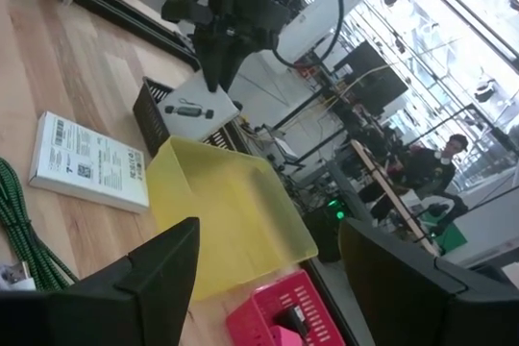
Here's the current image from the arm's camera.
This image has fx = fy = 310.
Input: pointing at the red basket at 250,321: required horizontal and vertical move
In centimeters, please.
Output: Left 0.2 cm, down 20.2 cm
Input: Determine the axial distance between the fingertips and the yellow bin at 215,184. In centimeters, please.
Output: Around 37.4 cm
Input: Would moving the gripper 30 cm in its pointing direction leave it still before the red basket at 250,321?
Output: No
Input: Need the left-right offset of the yellow bin at 215,184 wrt the fingertips. In centimeters, please.
Output: Left 5.4 cm
